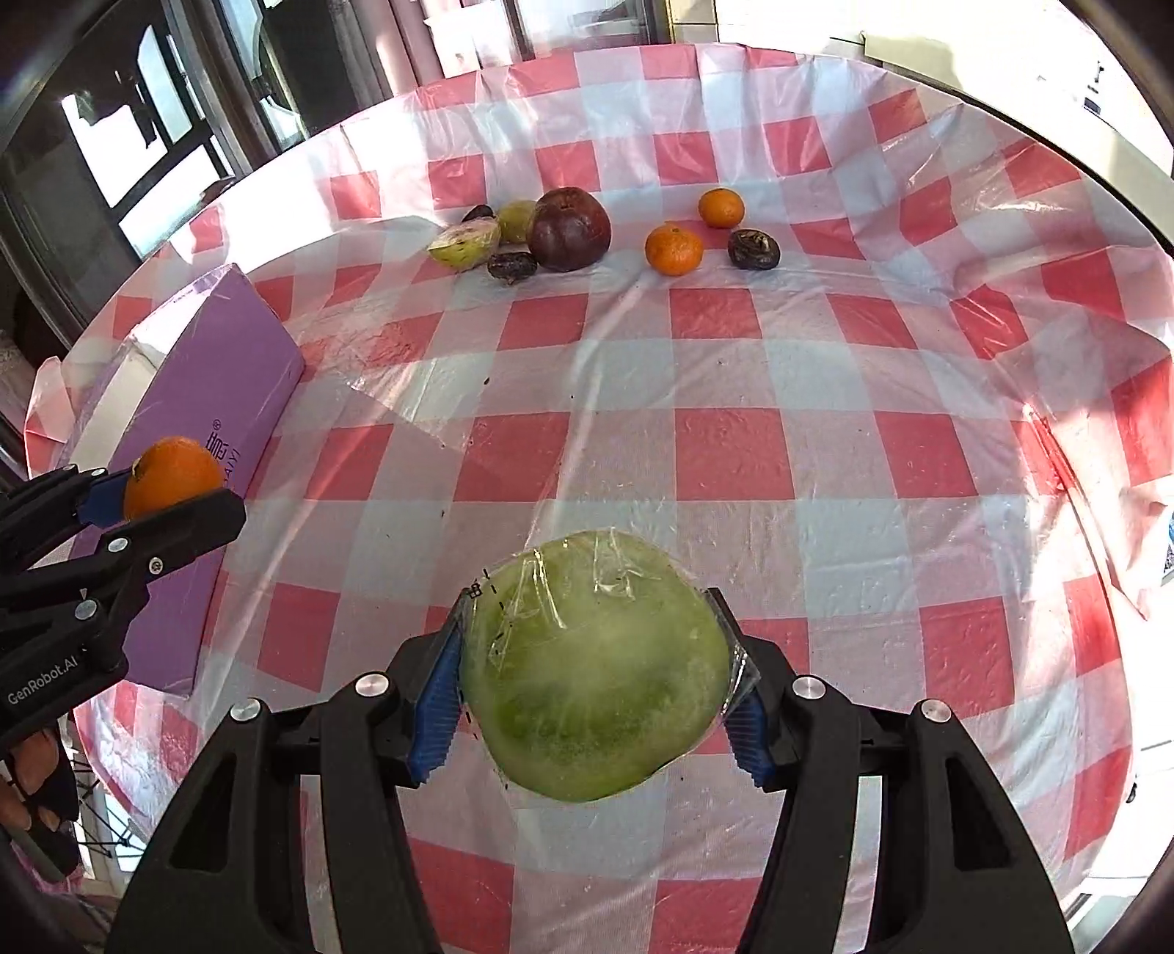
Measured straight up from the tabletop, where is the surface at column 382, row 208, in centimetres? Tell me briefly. Its height is 5.5 cm.
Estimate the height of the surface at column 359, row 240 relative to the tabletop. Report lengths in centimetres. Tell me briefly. Its height is 3.1 cm.
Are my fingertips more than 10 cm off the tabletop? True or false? False.
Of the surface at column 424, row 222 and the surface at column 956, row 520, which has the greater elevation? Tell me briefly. The surface at column 424, row 222 is higher.
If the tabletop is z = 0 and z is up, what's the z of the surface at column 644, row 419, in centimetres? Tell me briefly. It's 0.0 cm up.
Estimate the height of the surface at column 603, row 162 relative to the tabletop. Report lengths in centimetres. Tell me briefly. Its height is 4.4 cm.
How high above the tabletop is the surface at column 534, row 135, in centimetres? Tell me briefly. It's 8.4 cm up.
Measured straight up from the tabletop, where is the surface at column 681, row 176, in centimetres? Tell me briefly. Its height is 2.5 cm.
